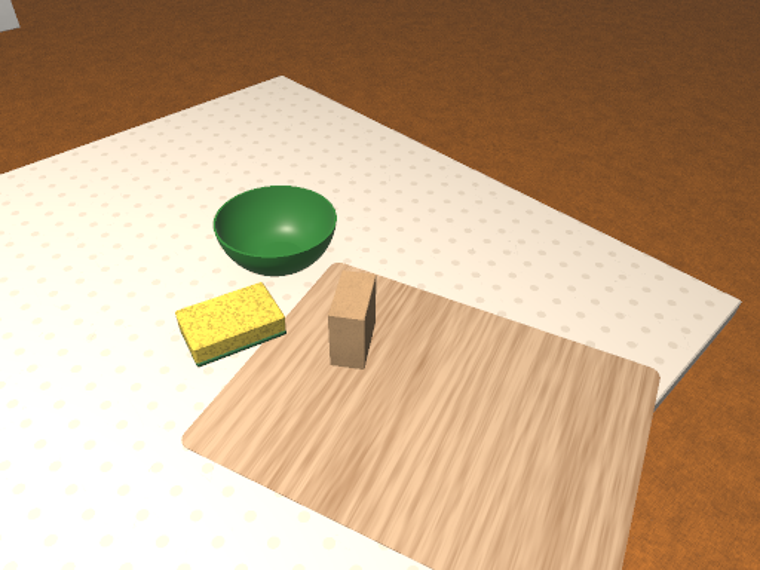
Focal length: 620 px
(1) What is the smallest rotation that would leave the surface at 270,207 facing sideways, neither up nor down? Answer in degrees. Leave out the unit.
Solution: 25
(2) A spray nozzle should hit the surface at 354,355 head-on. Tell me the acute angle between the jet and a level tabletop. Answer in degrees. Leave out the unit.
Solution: 0
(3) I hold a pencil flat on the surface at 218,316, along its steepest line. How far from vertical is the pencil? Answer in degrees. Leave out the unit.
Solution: 90
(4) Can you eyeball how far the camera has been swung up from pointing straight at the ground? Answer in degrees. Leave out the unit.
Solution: 48
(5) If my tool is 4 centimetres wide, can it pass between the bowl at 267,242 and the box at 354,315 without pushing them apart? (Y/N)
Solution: Y
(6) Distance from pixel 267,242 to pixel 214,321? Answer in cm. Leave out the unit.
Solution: 19
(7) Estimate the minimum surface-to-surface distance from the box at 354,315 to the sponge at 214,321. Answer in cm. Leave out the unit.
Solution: 6
